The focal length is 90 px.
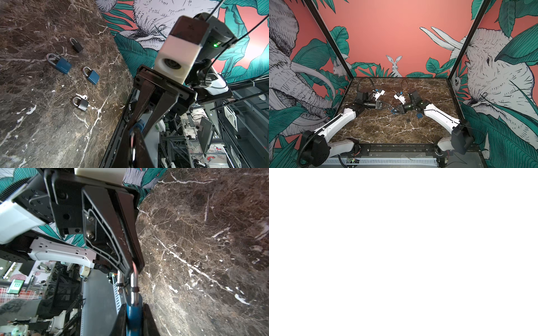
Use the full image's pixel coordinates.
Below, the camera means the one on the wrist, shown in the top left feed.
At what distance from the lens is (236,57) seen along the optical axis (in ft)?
1.92

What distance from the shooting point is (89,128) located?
31.2 centimetres

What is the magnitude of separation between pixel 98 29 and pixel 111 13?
0.22 m

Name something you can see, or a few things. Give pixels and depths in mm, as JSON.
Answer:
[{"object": "dark grey padlock", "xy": [81, 103], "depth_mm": 299}, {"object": "small black padlock", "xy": [76, 45], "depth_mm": 346}, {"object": "big blue padlock", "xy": [62, 65], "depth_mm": 279}]

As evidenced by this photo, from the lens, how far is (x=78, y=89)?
1.035 feet

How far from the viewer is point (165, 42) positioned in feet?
0.28

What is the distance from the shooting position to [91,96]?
0.35 metres

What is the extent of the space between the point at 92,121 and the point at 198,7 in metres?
0.75

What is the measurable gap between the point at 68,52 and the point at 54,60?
59mm

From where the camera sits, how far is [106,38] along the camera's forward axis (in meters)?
0.56

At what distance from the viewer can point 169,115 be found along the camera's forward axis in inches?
6.79

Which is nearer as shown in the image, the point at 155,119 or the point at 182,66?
the point at 182,66

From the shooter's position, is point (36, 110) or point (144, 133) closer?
point (144, 133)

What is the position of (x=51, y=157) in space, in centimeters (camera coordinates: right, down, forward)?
(-18.0, 16.1, 21.3)

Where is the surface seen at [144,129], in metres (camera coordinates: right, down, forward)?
(0.017, 0.059, 0.123)

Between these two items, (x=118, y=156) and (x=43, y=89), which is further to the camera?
(x=43, y=89)

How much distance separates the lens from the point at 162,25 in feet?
1.98

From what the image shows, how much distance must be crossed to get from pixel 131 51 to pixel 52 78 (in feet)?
1.82
